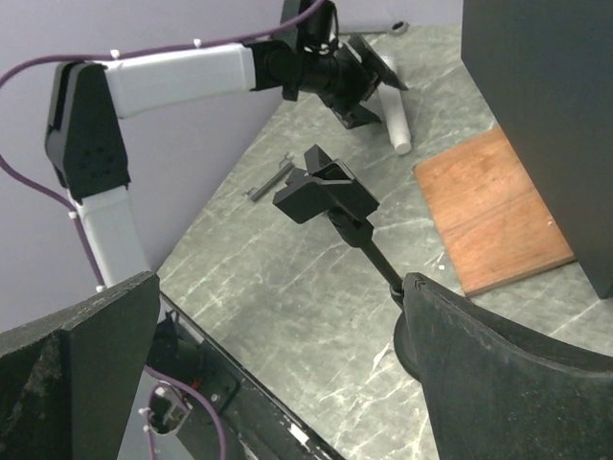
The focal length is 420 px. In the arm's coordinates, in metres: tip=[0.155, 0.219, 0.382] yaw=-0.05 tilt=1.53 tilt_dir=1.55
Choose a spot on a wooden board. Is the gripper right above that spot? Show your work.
Wooden board: pixel (506, 243)
Going straight down, the gripper lands at: (489, 446)
Error right in the image ≈ 0.076 m
Error up in the image ≈ 0.206 m
Image right, in the arm's axes = (cos(yaw), sin(yaw)) = (cos(-0.05), sin(-0.05)) = (0.999, -0.050)
Image up, in the arm's axes = (-sin(yaw), cos(yaw)) = (0.050, 0.999)
Move = error right · image right + error up · image up = 0.076 · (0.999, -0.050) + 0.206 · (0.050, 0.999) = (0.086, 0.202) m
New position = tip + move = (0.155, 0.219) + (0.086, 0.202) = (0.241, 0.421) m
Distance to move = √(0.086² + 0.202²) = 0.220 m
Lined up (within 0.02 m)? 0.220 ≥ 0.02, so no
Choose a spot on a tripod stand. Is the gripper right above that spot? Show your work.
Tripod stand: pixel (325, 191)
Going straight down, the gripper lands at: (489, 446)
Error right in the image ≈ -0.008 m
Error up in the image ≈ 0.092 m
Image right, in the arm's axes = (cos(yaw), sin(yaw)) = (cos(-0.05), sin(-0.05)) = (0.999, -0.050)
Image up, in the arm's axes = (-sin(yaw), cos(yaw)) = (0.050, 0.999)
Move = error right · image right + error up · image up = -0.008 · (0.999, -0.050) + 0.092 · (0.050, 0.999) = (-0.003, 0.092) m
New position = tip + move = (0.155, 0.219) + (-0.003, 0.092) = (0.152, 0.311) m
Distance to move = √((-0.003)² + 0.092²) = 0.092 m
Lined up (within 0.02 m)? 0.092 ≥ 0.02, so no
